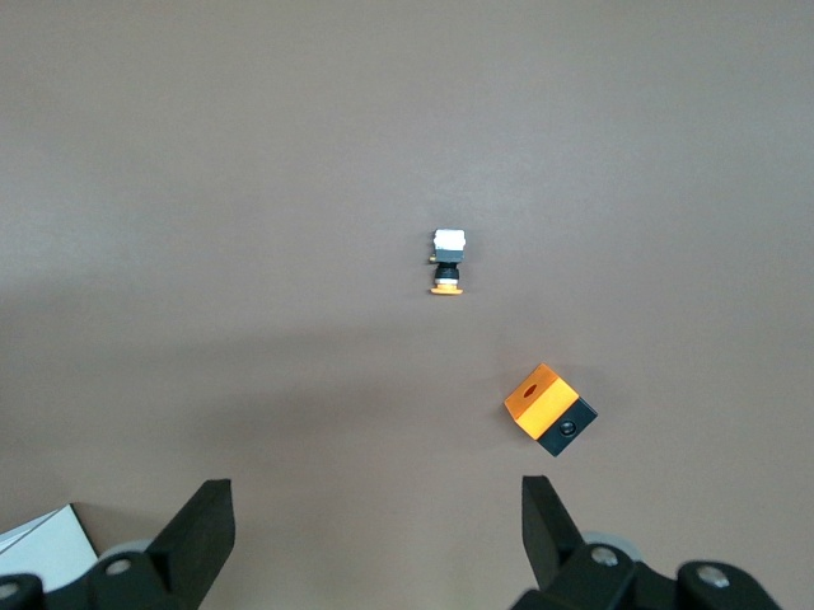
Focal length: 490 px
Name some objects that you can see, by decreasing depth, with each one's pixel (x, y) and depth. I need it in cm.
- white box: [55, 547], 60.0 cm
- orange and black block: [543, 406], 55.5 cm

